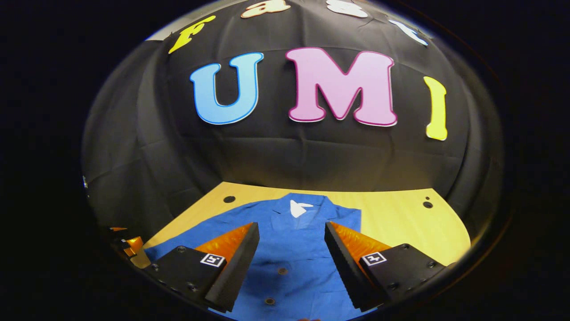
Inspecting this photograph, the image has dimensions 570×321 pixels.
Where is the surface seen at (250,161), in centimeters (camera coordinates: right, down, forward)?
(-14.8, -1.5, 58.0)

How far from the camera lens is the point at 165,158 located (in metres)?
0.54

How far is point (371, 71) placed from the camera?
0.963ft

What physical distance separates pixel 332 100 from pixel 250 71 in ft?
0.97

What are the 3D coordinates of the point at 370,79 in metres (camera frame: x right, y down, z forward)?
(0.259, -0.299, 0.309)

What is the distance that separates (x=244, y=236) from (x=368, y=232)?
0.40m

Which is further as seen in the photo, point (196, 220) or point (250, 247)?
point (196, 220)

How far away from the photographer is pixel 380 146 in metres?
0.42

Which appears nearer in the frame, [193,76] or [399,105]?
[399,105]

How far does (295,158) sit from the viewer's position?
0.53m

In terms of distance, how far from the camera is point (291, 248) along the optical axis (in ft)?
1.00

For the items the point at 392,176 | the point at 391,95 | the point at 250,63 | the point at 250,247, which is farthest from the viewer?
the point at 392,176

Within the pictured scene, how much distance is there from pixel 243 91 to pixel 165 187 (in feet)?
2.15

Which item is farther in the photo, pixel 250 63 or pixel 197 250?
pixel 250 63

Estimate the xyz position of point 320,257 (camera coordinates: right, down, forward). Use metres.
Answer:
(0.082, 0.254, 0.269)

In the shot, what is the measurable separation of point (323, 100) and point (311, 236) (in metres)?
0.45

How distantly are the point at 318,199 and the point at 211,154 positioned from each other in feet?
1.71

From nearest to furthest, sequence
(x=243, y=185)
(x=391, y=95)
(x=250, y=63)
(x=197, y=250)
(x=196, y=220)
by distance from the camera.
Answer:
(x=197, y=250) → (x=391, y=95) → (x=250, y=63) → (x=196, y=220) → (x=243, y=185)

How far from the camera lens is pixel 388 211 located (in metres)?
0.40

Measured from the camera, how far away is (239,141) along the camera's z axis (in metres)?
0.54

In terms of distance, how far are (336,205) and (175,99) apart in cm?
88.1

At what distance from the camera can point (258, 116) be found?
46.5cm

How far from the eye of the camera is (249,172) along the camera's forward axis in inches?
24.27
